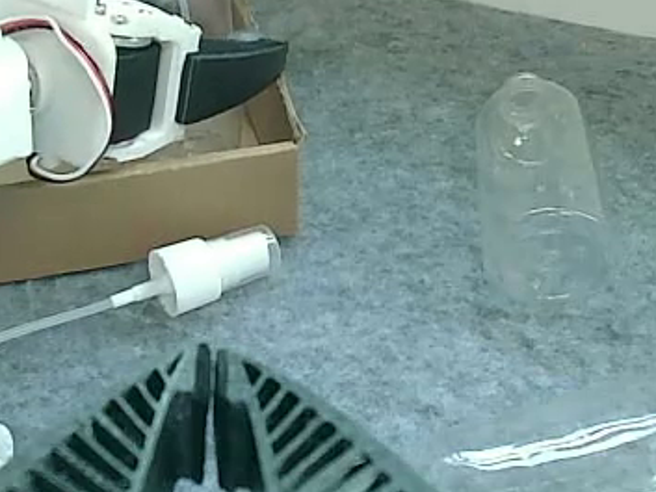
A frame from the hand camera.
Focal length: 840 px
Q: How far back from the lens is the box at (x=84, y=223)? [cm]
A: 27.6 centimeters.
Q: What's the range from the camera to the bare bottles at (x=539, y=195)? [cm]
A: 32.1 centimeters.
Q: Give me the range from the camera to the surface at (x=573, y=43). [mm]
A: 418 millimeters.
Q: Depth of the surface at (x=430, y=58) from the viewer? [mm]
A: 409 millimeters.
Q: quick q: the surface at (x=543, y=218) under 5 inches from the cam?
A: Nope.
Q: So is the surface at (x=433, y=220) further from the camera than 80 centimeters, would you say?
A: Nope.
